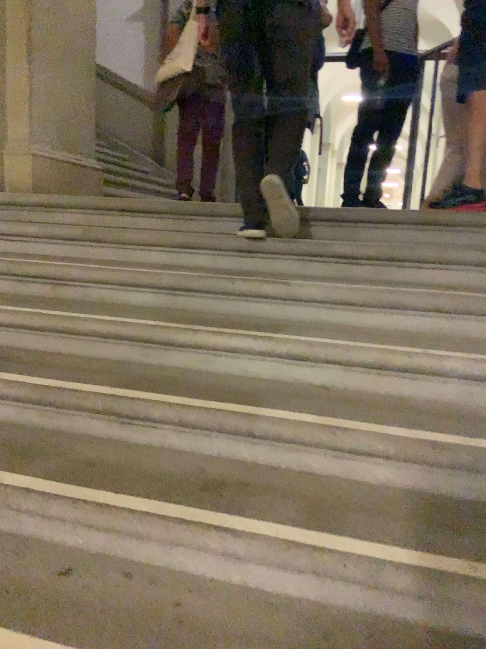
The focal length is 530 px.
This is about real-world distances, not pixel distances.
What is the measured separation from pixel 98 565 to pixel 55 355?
84 cm

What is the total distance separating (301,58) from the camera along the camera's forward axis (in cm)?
222

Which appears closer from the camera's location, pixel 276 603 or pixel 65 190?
pixel 276 603

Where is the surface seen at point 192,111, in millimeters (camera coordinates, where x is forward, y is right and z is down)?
(3982, -369, -1529)

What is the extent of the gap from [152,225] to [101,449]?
1444 millimetres

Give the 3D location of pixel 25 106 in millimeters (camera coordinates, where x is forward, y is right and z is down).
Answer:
(3238, -1311, -1274)

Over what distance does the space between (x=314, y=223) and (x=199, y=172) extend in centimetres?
179

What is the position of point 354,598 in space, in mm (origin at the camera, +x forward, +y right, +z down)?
(1181, 248, 619)

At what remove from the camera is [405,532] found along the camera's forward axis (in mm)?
1214

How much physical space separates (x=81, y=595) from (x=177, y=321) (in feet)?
3.27

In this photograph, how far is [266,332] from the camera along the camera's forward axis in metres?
1.89

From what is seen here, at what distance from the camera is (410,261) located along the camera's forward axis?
87.5 inches

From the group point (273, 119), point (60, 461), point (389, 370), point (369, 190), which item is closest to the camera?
point (60, 461)

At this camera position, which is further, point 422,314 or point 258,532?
point 422,314

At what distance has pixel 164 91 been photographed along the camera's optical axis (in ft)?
12.7

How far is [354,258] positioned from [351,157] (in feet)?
4.78

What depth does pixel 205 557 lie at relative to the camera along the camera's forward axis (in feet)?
4.19

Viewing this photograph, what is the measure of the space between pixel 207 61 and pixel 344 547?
143 inches

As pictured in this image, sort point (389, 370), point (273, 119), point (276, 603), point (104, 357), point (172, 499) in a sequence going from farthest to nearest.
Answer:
point (273, 119)
point (104, 357)
point (389, 370)
point (172, 499)
point (276, 603)

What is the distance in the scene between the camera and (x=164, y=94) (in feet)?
12.7

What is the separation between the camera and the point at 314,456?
1.48 meters

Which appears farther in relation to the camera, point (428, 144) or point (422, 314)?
point (428, 144)

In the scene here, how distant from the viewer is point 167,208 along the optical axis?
290 cm
